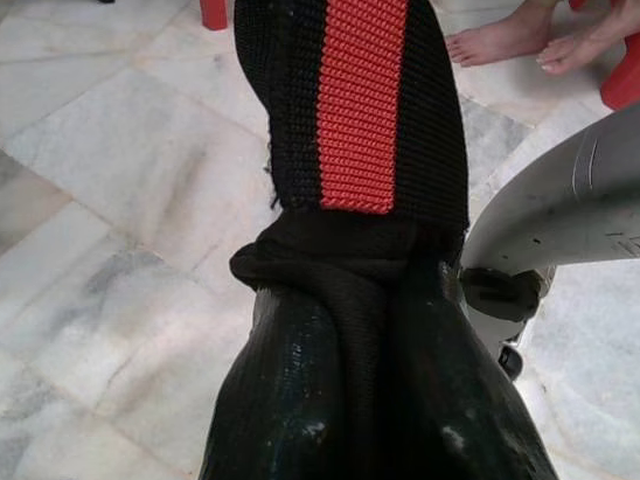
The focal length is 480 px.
- What's the range from the camera to the spot at column 595, row 324, in cm? Roughly is fine. Reply in plain English.
- The camera is 85 centimetres from the spot at column 595, row 324.
- Tell me how far it is between the spot at column 67, row 265 and the spot at column 512, row 391. Report lengths in cm. Roughly is fine. Reply in plain English.
- Roughly 98 centimetres.
- Are the camera and the spot at column 137, row 117 less than 50 centimetres apart?
- Nope.
- Estimate the distance from the camera to the spot at column 67, row 265. Report lengths in cm. Roughly is fine. Reply in plain English.
- The camera is 89 centimetres from the spot at column 67, row 265.
